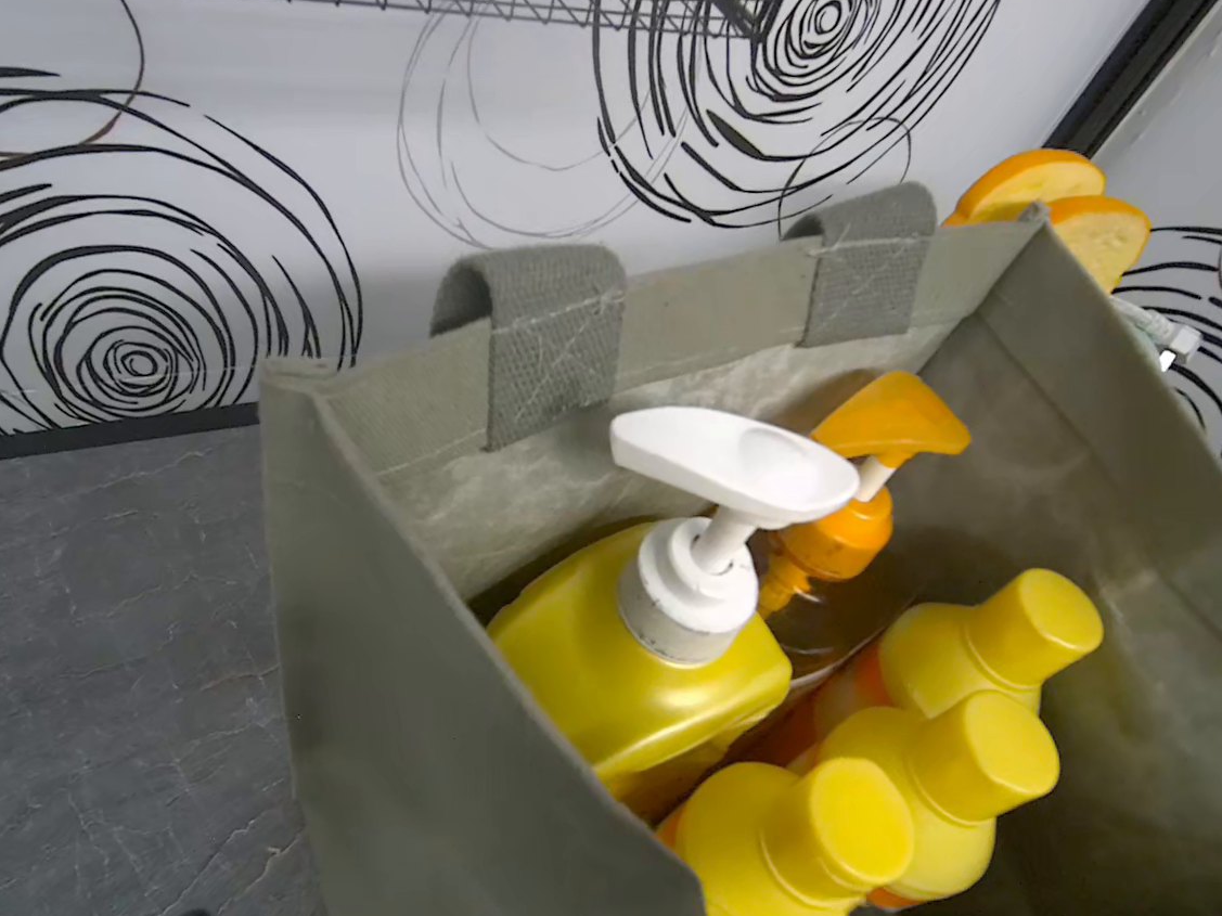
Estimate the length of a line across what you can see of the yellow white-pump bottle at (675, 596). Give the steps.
Real span ≈ 6.9 cm
Edges: (591, 545), (788, 665)
Span in pixels = √((788 - 591)² + (665 - 545)²) = 231 px
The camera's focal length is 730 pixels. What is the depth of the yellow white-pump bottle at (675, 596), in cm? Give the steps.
Depth = focal length × real span / span in pixels = 730 × 6.9 / 231 = 21.8 cm
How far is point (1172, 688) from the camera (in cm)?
21.0
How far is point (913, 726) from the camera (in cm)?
21.7
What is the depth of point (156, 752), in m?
0.374
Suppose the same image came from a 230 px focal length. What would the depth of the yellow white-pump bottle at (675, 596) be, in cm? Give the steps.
Depth = focal length × real span / span in pixels = 230 × 6.9 / 231 = 6.9 cm
